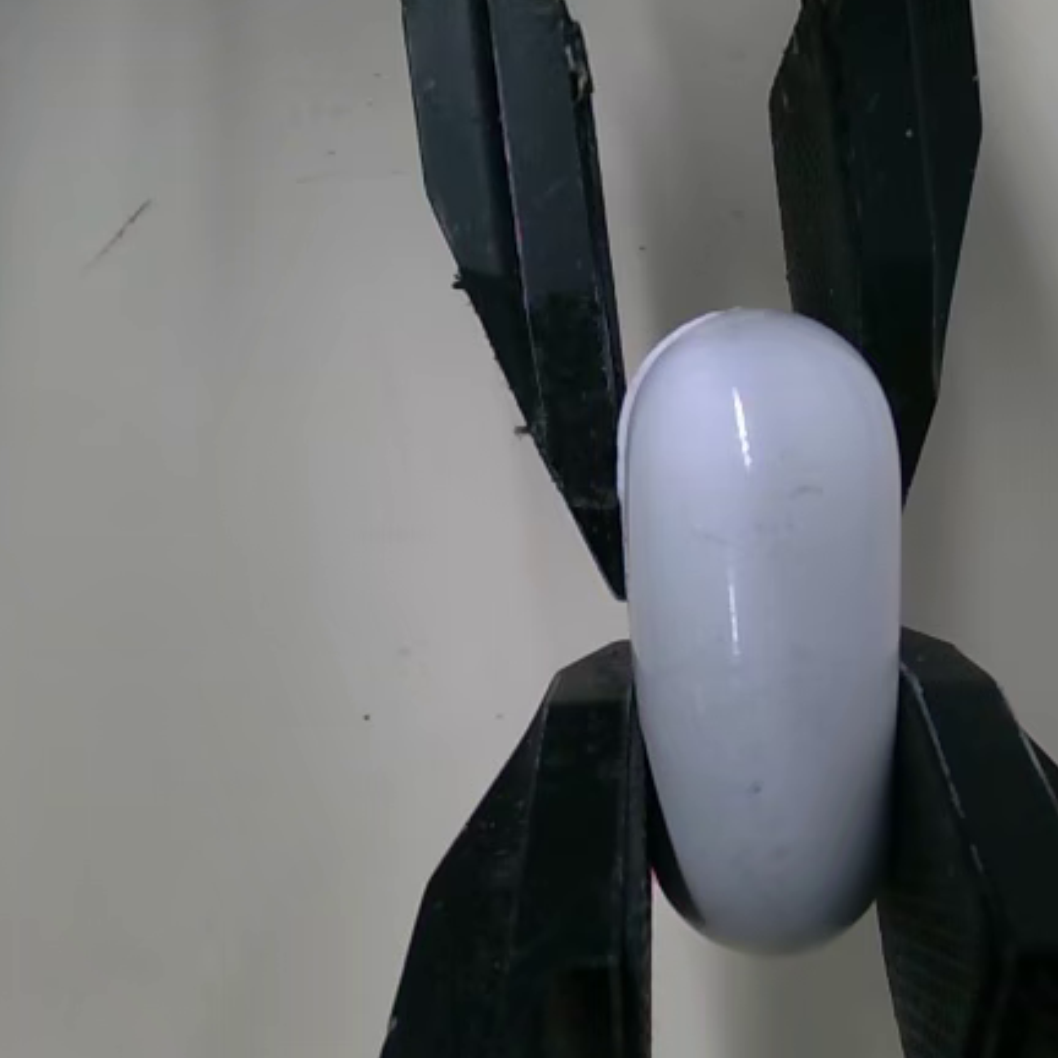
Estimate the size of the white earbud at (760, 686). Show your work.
True size ≈ 4.8 cm
Endpoints: (760, 312), (760, 949)
Size in the image = 949 − 312 = 637 px
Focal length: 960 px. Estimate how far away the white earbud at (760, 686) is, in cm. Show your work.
Depth = focal length × true size / size in the image = 960 × 4.8 / 637 = 7.2 cm
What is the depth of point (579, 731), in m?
0.071
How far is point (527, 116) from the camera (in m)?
0.084
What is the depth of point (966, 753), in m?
0.067
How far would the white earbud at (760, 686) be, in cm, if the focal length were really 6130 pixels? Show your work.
Depth = focal length × true size / size in the image = 6130 × 4.8 / 637 = 46.2 cm
